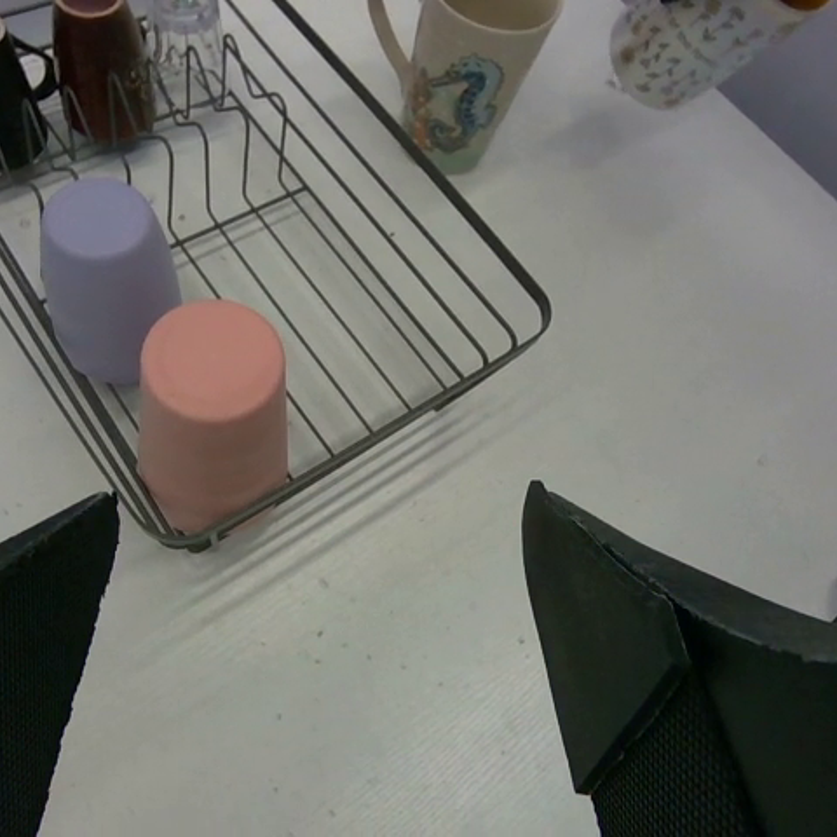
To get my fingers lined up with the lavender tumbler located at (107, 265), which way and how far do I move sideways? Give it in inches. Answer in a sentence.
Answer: That's 4.4 inches to the left.
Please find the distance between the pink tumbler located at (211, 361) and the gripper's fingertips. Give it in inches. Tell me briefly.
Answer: 6.1 inches away.
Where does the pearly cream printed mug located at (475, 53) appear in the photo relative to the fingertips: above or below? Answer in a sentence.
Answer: In the photo, the pearly cream printed mug located at (475, 53) is above the fingertips.
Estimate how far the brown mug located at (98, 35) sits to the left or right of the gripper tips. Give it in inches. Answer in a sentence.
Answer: That's 6.0 inches to the left.
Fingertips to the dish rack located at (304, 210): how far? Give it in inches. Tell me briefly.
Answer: My estimate: 16.4 inches.
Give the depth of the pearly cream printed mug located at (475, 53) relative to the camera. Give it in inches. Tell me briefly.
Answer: About 17.7 inches.
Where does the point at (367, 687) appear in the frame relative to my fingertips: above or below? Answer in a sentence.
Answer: In the frame, the point at (367, 687) is below the fingertips.
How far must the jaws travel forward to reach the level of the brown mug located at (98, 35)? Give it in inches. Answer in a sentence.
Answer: I'd say 15.3 inches.
